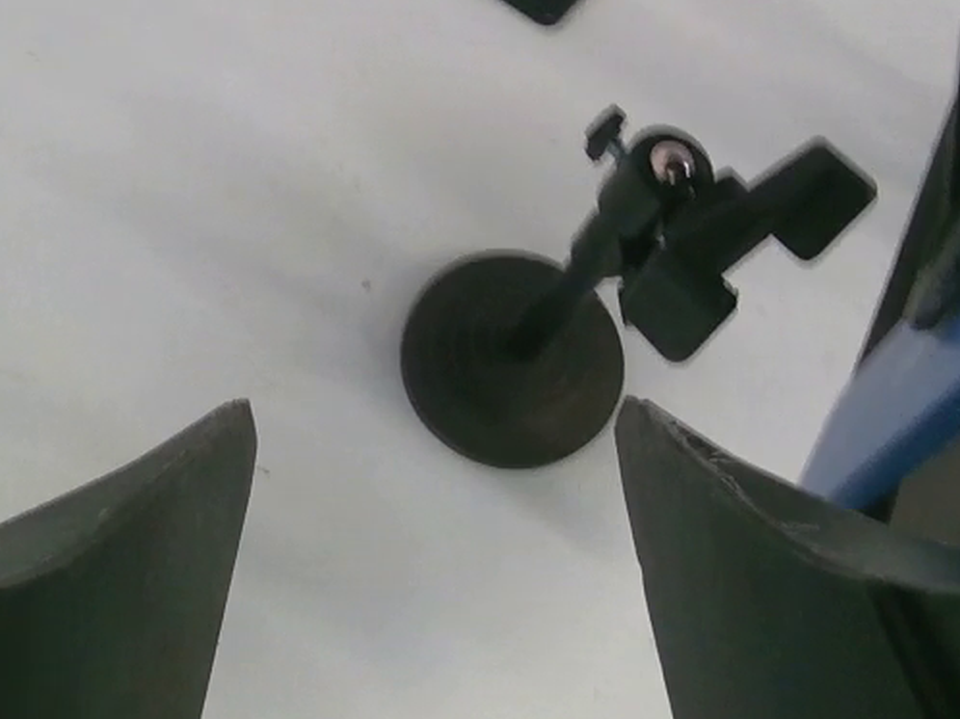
Query: How far must I translate sideways so my jaws align with the black stand near x=509, y=344?
Result: 3.3 cm right.
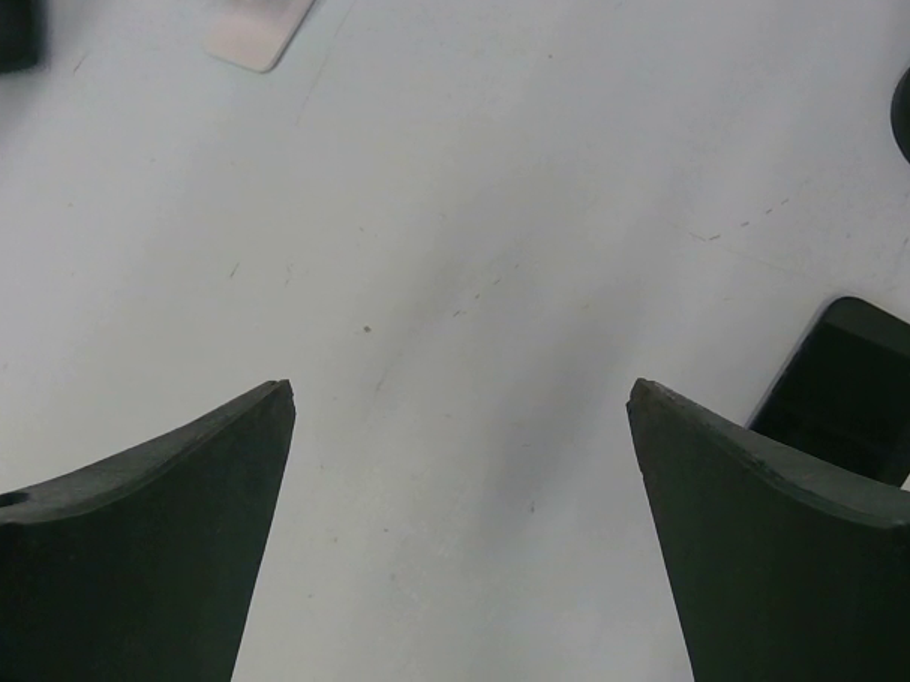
Query: How far must I translate sideways so my jaws align with the phone near x=852, y=403?
Result: 19.8 cm right.
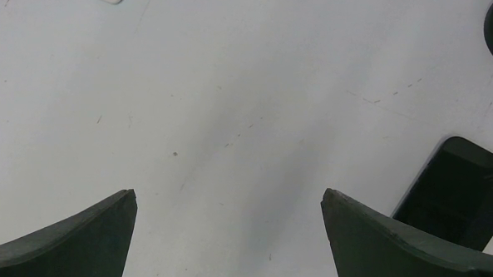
Query: How far must I translate sideways so my jaws align with the phone near x=447, y=203?
Result: 19.0 cm right.
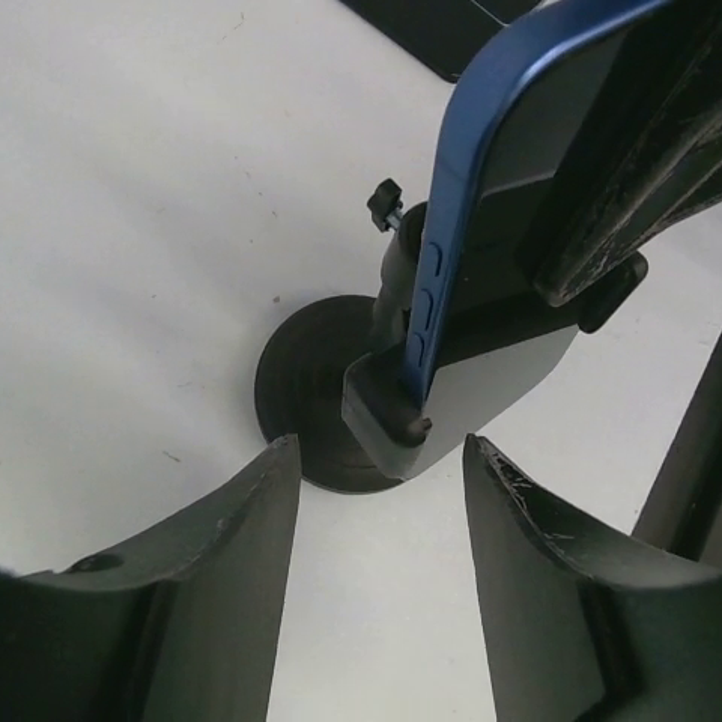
Query: How far must I translate sideways so my jaws align with the blue phone near x=521, y=56?
Result: 1.9 cm right.
